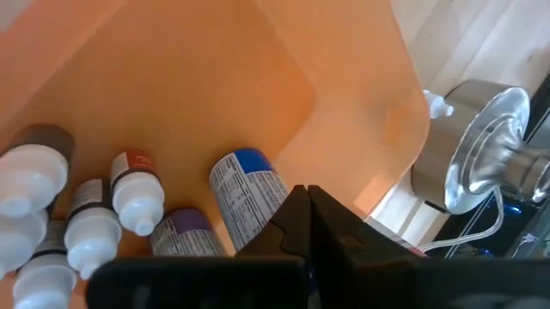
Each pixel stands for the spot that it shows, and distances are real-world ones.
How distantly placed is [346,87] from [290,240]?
14.1 centimetres

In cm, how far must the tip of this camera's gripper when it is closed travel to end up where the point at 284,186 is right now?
2.6

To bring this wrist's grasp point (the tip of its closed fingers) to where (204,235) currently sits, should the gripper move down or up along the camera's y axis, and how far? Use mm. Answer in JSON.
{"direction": "down", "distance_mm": 20}

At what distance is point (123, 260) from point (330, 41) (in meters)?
0.157

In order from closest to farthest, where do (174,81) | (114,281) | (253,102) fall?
(114,281)
(174,81)
(253,102)

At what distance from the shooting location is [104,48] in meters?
0.108

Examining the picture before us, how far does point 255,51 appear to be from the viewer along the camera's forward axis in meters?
0.141

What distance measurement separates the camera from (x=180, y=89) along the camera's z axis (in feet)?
0.423

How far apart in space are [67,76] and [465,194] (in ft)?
1.052

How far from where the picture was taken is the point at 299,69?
15.8 cm

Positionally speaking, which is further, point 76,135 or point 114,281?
point 76,135

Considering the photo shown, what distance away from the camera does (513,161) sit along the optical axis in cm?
23.7

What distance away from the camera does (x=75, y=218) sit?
9.6cm

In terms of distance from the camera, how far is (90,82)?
0.110 meters

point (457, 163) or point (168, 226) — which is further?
point (457, 163)

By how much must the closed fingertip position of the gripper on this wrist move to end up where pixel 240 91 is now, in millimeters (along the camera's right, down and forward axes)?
(-29, -52, 36)

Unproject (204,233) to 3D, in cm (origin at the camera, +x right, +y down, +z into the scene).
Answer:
(-3.4, 3.8, 13.6)

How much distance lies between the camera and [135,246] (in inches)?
5.78

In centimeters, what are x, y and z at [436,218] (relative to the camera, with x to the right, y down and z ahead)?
(19.9, 7.7, 34.3)

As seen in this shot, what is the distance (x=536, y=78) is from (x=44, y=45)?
18.35 inches

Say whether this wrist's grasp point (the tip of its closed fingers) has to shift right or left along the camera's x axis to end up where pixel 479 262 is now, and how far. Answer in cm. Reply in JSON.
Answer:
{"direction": "right", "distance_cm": 1.6}

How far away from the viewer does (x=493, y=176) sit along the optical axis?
0.248 metres

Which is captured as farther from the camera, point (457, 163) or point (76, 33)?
point (457, 163)

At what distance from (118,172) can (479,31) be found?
0.293 m

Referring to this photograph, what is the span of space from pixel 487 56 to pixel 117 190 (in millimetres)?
320

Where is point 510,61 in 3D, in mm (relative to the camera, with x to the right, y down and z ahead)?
(244, -98, 286)

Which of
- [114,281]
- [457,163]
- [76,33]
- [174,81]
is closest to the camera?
[114,281]
